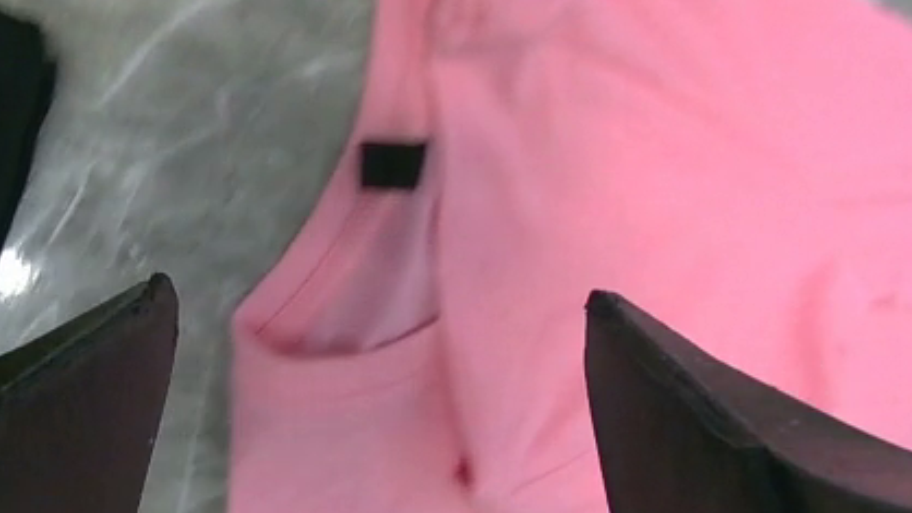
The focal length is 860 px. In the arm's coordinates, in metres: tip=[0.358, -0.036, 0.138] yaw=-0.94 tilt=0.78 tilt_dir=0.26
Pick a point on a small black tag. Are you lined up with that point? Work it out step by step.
Small black tag: at (393, 164)
Spot straight below the gripper: (259, 196)
Gap right in the image: about 0.040 m
Gap up in the image: about 0.009 m
Image right, in the arm's axes = (cos(yaw), sin(yaw)) = (cos(-0.94), sin(-0.94)) = (0.590, -0.808)
Image up, in the arm's axes = (-sin(yaw), cos(yaw)) = (0.808, 0.590)
Move = gap right * image right + gap up * image up = 0.040 * (0.590, -0.808) + 0.009 * (0.808, 0.590) = (0.031, -0.027) m
Goal = tip + move = (0.358, -0.036) + (0.031, -0.027) = (0.389, -0.063) m
Length of the move = sqrt(0.031^2 + (-0.027)^2) = 0.041 m
Lined up (within 0.02 m)? 0.041 >= 0.02, so no
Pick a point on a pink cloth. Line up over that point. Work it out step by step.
Pink cloth: at (668, 121)
Spot straight below the gripper: (259, 196)
Gap right in the image: about 0.140 m
Gap up in the image: about 0.022 m
Image right, in the arm's axes = (cos(yaw), sin(yaw)) = (cos(-0.94), sin(-0.94)) = (0.590, -0.808)
Image up, in the arm's axes = (-sin(yaw), cos(yaw)) = (0.808, 0.590)
Move = gap right * image right + gap up * image up = 0.140 * (0.590, -0.808) + 0.022 * (0.808, 0.590) = (0.100, -0.100) m
Goal = tip + move = (0.358, -0.036) + (0.100, -0.100) = (0.458, -0.136) m
Length of the move = sqrt(0.100^2 + (-0.100)^2) = 0.141 m
Lined up already (within 0.02 m)? 0.141 >= 0.02, so no
